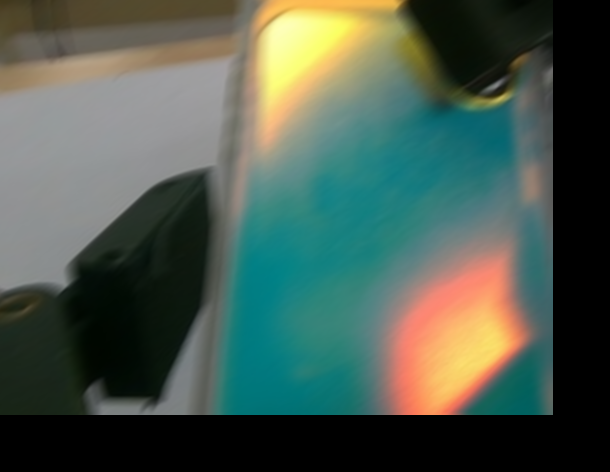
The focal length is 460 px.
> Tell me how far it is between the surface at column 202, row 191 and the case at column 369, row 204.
1.2 inches.
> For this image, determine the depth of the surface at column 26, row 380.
2.1 inches.
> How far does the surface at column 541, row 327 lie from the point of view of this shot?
2.9 inches.
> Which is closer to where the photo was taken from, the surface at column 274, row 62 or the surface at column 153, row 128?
The surface at column 274, row 62.
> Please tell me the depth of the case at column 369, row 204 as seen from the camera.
3.4 inches.
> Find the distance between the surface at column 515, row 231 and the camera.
3.1 inches.
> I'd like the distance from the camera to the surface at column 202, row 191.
3.4 inches.
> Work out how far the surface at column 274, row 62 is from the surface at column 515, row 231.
2.4 inches.
